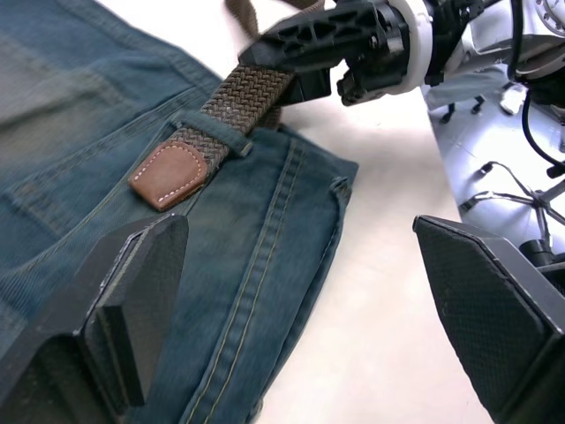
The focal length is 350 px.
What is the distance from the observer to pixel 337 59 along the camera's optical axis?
210 mm

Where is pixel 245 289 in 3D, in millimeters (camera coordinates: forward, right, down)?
(204, -21, 46)

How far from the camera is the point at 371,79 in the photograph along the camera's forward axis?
0.743 feet

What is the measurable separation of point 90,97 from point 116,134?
0.135ft

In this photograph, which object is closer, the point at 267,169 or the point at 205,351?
the point at 205,351

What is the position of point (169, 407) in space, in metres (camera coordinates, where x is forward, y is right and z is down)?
(0.162, -0.053, 0.092)

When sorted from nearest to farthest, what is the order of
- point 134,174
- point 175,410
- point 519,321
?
point 519,321
point 175,410
point 134,174

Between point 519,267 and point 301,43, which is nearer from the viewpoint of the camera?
point 519,267

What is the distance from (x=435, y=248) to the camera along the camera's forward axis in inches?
3.67

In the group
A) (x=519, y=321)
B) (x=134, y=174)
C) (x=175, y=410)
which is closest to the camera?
(x=519, y=321)

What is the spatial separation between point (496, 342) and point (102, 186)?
0.727ft

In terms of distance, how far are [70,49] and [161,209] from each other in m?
0.18

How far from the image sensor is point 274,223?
0.760 ft

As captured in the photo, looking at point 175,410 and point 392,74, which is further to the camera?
point 392,74

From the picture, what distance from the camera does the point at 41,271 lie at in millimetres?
176

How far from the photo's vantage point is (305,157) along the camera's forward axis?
26.6 cm

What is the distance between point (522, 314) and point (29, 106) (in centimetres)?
28.8

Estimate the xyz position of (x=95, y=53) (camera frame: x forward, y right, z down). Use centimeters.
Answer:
(29.0, -15.7, -13.3)

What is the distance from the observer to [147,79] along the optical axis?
0.932 feet

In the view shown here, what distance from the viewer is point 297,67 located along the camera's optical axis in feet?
0.66

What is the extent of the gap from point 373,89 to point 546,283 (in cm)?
19.1

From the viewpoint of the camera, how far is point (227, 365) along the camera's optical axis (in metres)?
0.18

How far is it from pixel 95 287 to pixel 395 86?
232 millimetres
